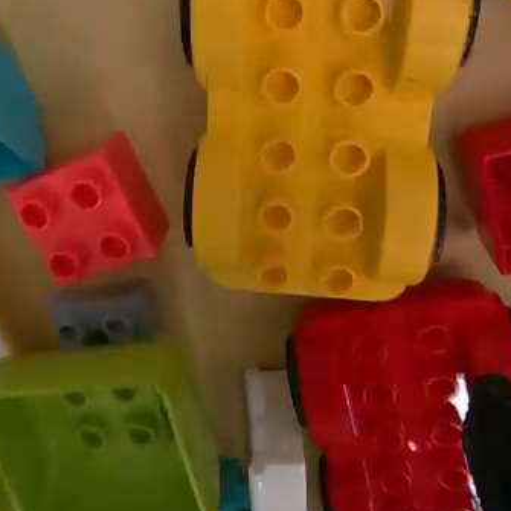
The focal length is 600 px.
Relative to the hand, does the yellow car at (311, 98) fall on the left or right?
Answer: It's right for the yellow car at (311, 98).
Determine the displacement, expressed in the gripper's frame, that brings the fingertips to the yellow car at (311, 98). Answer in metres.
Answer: The gripper should go 0.026 metres right, 0.033 metres up and 0.061 metres forward.
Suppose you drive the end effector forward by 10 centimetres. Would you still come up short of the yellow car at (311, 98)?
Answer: no
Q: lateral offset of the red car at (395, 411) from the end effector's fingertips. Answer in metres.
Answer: Approximately 0.055 metres right.
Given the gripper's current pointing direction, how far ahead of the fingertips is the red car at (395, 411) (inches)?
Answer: That'd be 2.0 inches.
